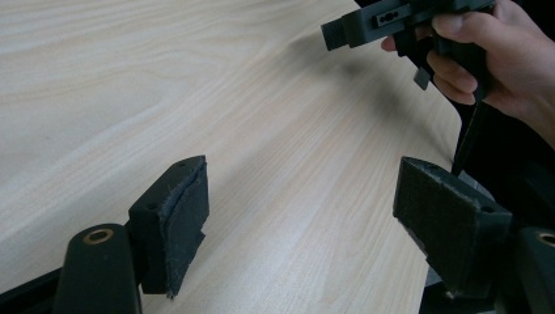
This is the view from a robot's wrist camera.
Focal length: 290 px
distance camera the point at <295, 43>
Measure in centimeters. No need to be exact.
28 centimeters
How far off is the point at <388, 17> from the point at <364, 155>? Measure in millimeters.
112 millimeters
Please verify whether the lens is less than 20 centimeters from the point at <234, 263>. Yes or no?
yes
